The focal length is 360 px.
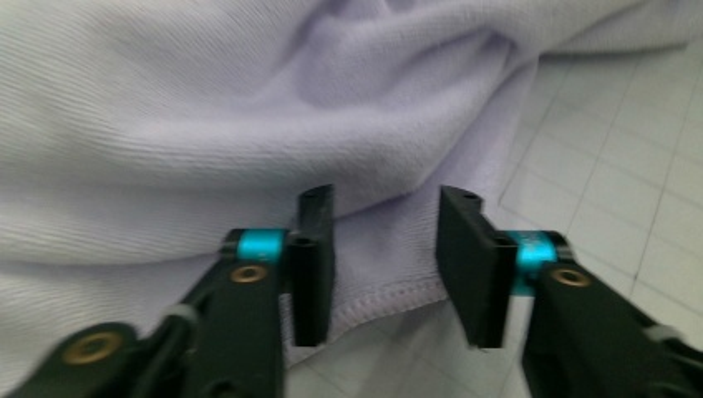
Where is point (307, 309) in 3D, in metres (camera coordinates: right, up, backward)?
(-0.009, -0.024, -0.077)

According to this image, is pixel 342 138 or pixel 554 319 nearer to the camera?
pixel 554 319

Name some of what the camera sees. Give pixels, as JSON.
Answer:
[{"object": "towel", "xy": [206, 125]}]

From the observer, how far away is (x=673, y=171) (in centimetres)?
13.5

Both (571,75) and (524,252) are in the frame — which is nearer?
(524,252)

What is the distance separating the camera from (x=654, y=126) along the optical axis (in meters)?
0.145

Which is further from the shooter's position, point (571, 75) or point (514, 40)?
point (571, 75)

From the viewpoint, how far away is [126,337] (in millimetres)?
58

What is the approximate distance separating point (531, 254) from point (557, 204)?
0.212ft

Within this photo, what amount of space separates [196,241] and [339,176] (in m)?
0.042

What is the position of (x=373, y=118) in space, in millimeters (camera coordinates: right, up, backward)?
(6, 23, -101)

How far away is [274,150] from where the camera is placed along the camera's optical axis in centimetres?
9.2

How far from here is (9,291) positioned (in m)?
0.089

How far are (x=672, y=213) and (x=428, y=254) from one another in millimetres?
98

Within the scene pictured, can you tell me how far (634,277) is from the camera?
117 millimetres

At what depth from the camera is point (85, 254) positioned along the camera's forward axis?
9.0cm

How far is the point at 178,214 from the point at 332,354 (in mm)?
59

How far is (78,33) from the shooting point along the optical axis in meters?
0.085
